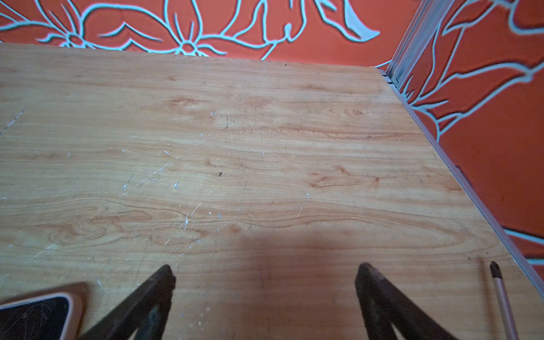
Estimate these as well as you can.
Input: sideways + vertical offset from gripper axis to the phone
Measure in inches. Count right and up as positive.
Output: -5.7, -2.1
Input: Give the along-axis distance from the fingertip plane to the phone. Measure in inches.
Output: 0.4
